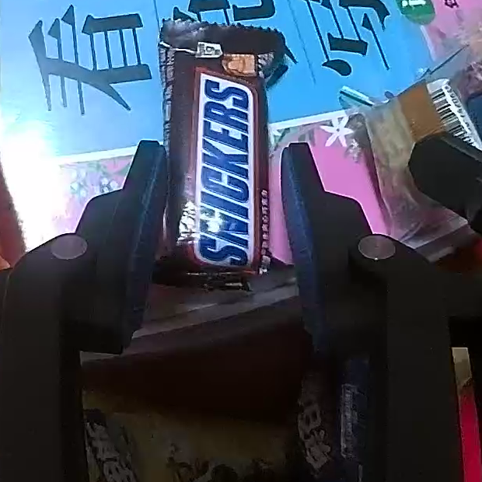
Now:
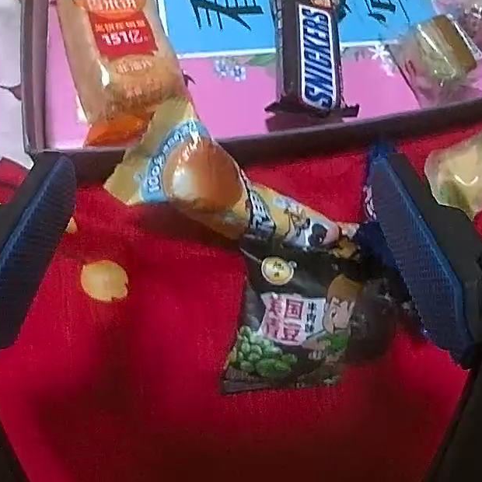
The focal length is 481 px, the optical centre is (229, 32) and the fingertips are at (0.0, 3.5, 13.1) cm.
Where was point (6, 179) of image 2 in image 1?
out of view
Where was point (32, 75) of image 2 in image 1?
out of view
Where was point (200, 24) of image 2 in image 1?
[51, 105]
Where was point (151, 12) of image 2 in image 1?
out of view
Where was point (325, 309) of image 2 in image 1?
out of view
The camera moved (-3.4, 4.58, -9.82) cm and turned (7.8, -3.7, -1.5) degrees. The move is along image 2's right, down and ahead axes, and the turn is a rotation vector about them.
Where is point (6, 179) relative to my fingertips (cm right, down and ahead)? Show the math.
In image 1: out of view, so can't triangulate
Depth ≈ 16.0 cm
Right of the camera ≈ -8.3 cm
Down from the camera ≈ 5.5 cm
Offset = (right, down, depth) - fingertips = (-8.3, 5.5, 16.0) - (0.0, 3.5, 13.1) = (-8.3, 2.0, 2.9) cm
Between the fingers? no
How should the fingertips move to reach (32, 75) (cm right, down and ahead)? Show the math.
In image 1: out of view, so can't triangulate
Depth ≈ 18.5 cm
Right of the camera ≈ -8.1 cm
Down from the camera ≈ 1.8 cm
Offset = (right, down, depth) - fingertips = (-8.1, 1.8, 18.5) - (0.0, 3.5, 13.1) = (-8.1, -1.7, 5.4) cm
Between the fingers? no
